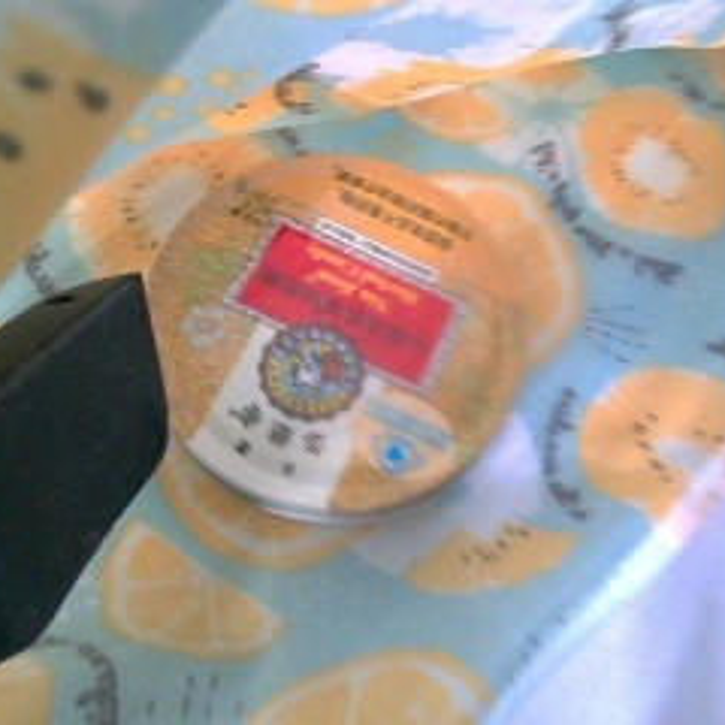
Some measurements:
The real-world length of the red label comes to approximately four centimetres.
